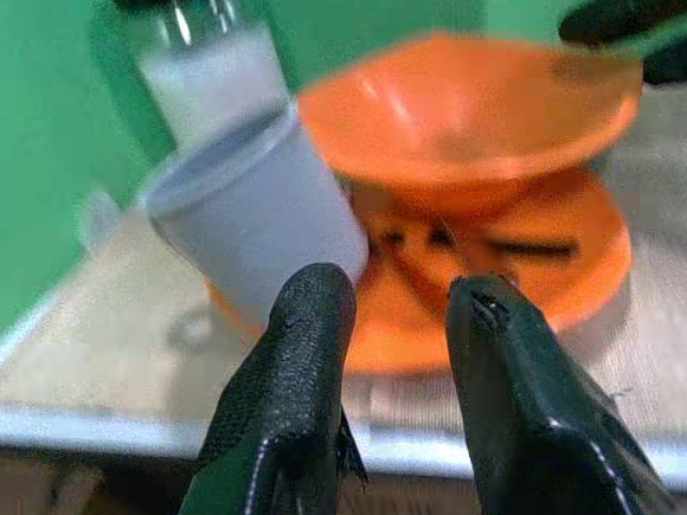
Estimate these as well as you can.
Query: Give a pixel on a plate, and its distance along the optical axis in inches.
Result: [533, 261], 9.4 inches
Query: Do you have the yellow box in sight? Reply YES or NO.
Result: NO.
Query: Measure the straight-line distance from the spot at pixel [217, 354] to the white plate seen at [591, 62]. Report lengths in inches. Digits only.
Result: Can't see any white plate.
